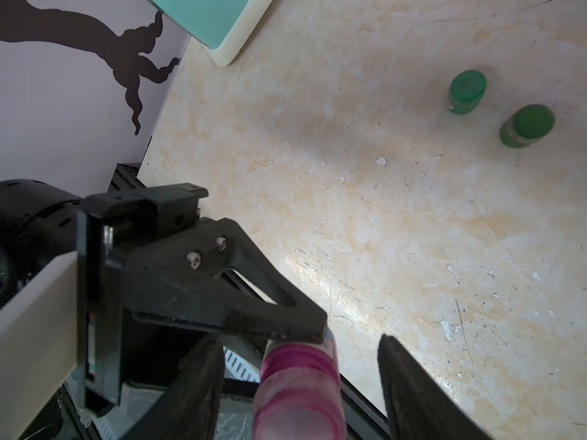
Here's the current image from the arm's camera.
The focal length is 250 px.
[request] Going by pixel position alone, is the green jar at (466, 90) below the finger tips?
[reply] no
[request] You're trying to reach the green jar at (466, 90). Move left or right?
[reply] right
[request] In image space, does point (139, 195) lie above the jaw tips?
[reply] yes
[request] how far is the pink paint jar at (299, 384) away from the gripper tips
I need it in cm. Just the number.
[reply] 1.1
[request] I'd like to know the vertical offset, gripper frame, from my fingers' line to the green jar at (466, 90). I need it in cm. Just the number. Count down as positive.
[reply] -7.8
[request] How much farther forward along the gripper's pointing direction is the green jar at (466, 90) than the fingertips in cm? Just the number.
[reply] 22.5
